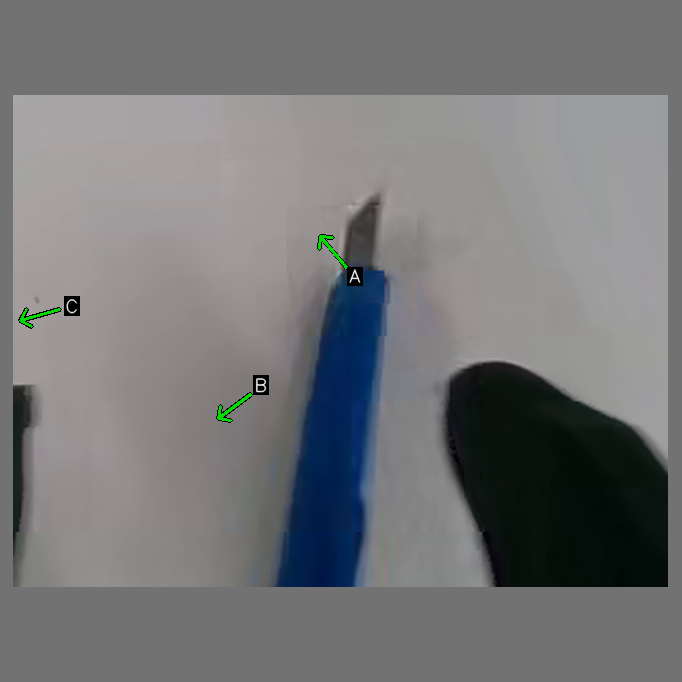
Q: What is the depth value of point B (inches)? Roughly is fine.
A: 6 inches.
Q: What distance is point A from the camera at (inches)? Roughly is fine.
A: 6 inches.
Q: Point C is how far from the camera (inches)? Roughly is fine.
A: 6 inches.
